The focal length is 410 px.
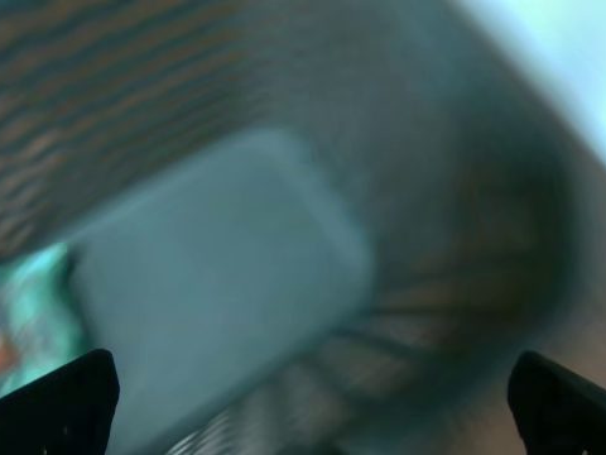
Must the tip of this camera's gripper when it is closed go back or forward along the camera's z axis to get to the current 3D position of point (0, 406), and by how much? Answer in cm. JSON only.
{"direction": "back", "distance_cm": 2.8}

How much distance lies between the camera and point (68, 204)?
37.7cm

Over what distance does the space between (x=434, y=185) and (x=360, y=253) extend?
0.126 metres

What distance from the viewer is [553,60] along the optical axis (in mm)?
488

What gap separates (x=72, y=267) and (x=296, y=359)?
233 millimetres

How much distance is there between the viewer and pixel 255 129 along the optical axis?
1.447 ft

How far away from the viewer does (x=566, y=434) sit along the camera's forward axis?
7.5 cm

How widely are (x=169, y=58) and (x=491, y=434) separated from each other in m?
0.454

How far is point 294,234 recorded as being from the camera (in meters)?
0.416

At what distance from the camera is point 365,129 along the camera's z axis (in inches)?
19.05

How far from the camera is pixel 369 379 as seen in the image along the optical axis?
41.1 centimetres

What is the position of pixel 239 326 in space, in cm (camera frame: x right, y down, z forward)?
(-6.0, 9.4, 39.0)

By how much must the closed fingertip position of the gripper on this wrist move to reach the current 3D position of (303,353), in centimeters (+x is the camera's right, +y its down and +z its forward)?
(0.0, 8.5, 29.4)

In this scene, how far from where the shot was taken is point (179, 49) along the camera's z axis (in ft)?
1.030

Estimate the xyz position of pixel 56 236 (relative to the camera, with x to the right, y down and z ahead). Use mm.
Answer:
(-239, 9, 400)

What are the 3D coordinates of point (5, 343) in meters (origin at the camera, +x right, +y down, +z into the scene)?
(-0.243, 0.095, 0.338)

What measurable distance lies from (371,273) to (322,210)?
8.7 centimetres

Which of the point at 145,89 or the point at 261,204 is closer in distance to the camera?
the point at 145,89

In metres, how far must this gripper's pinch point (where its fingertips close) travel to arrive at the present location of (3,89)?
0.275

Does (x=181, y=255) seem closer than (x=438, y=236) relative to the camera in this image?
Yes

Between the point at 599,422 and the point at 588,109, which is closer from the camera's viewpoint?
the point at 599,422

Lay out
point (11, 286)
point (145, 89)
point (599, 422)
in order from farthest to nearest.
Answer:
1. point (11, 286)
2. point (145, 89)
3. point (599, 422)

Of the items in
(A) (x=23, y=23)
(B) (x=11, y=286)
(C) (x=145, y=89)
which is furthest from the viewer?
(B) (x=11, y=286)

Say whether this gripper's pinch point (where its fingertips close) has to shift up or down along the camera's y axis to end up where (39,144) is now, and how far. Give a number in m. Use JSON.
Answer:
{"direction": "up", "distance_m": 0.094}

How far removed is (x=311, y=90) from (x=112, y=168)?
0.746 ft

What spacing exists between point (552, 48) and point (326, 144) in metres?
0.299

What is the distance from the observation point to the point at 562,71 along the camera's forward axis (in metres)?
0.485
